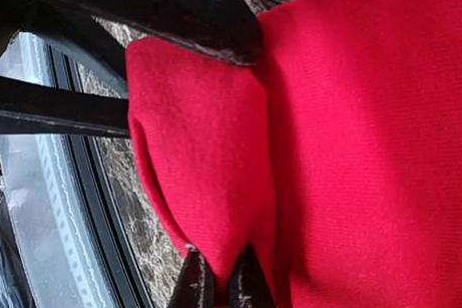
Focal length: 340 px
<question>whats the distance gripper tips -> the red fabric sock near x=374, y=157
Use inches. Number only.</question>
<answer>1.7</answer>
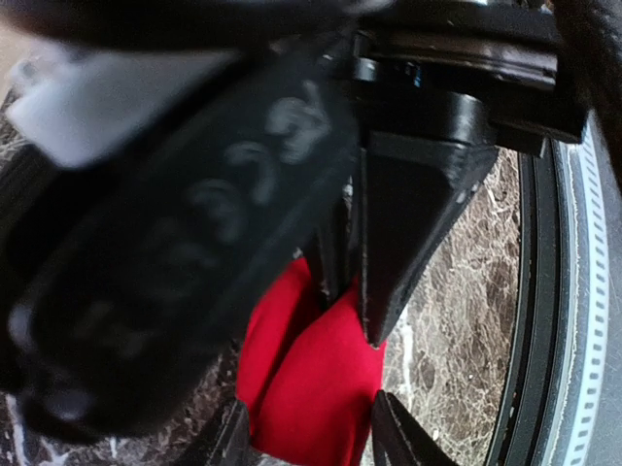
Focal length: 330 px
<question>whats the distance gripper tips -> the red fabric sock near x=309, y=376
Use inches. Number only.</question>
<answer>0.4</answer>
